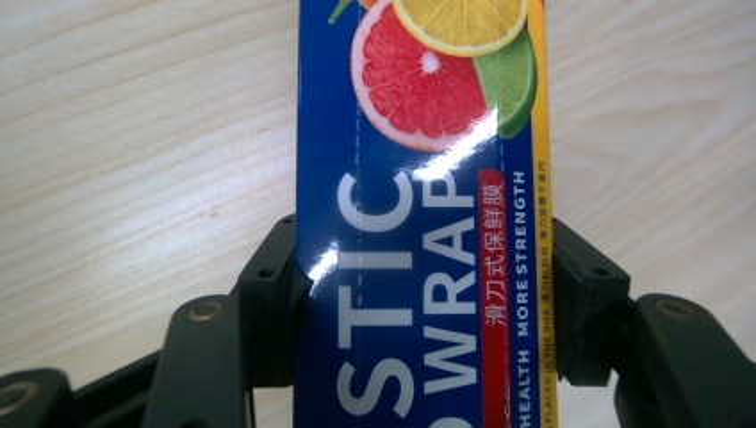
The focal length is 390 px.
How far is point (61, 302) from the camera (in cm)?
13.7
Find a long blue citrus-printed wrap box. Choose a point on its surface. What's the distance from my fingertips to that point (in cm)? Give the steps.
Where the fingertips would meet: at (411, 239), depth: about 11.4 cm
Long blue citrus-printed wrap box: at (427, 337), depth: about 7.6 cm
Ahead = object depth - fingertip depth = 7.6 - 11.4 = -3.8 cm
Right of the fingertips: about 0.0 cm
Down from the fingertips: about 1.7 cm
Straight-line distance = sqrt(ahead^2 + right^2 + down^2) = sqrt((-3.8)^2 + 0.0^2 + 1.7^2) = 4.2 cm
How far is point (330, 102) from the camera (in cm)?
8.1
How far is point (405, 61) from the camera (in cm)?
8.2
